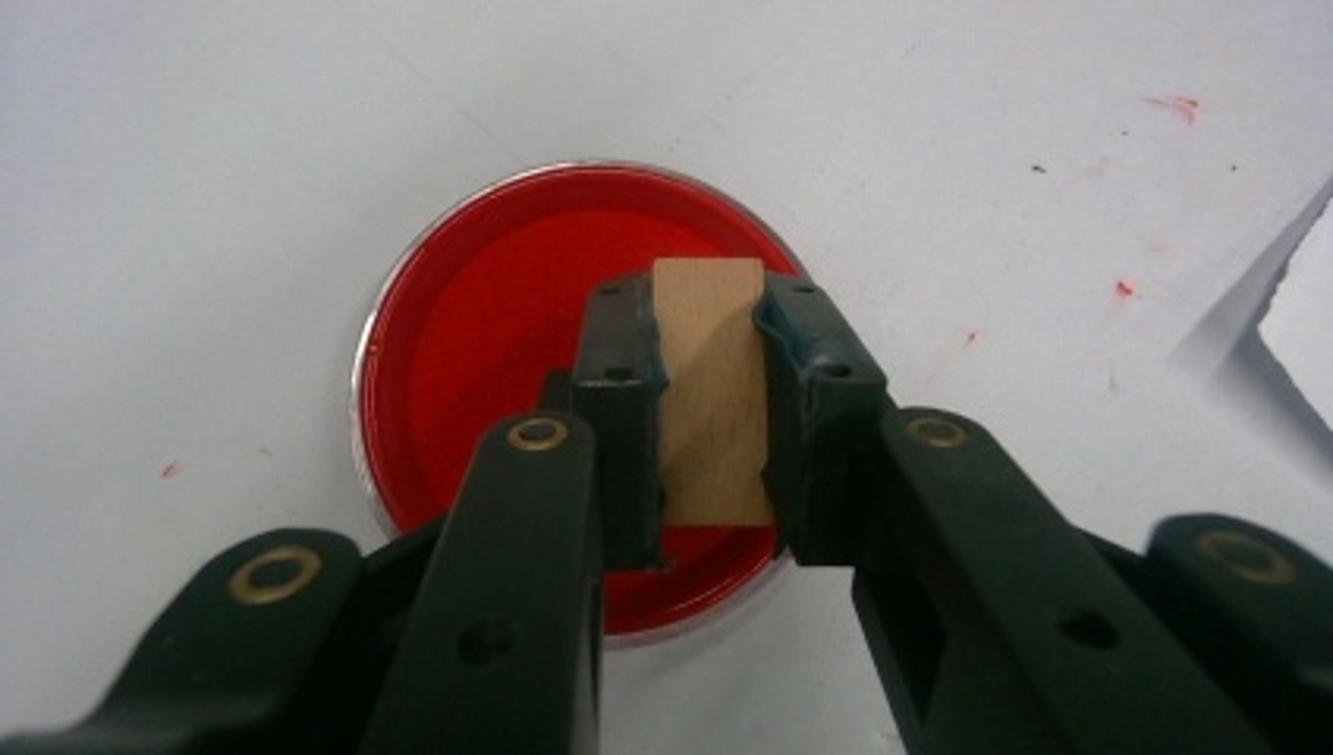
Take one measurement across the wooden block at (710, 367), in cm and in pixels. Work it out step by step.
Physical size ~ 3.8 cm
Endpoints: (706, 260), (717, 524)
Size in pixels = sqrt((717 - 706)**2 + (524 - 260)**2) = 264 px
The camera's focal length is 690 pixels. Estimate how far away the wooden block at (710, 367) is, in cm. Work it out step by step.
Distance from the camera = focal length * physical size / size in pixels = 690 * 3.8 / 264 = 9.9 cm
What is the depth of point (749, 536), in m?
0.10
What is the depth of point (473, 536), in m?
0.06
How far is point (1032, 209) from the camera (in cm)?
13.6
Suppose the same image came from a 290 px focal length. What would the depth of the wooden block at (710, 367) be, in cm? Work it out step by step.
Distance from the camera = focal length * physical size / size in pixels = 290 * 3.8 / 264 = 4.2 cm
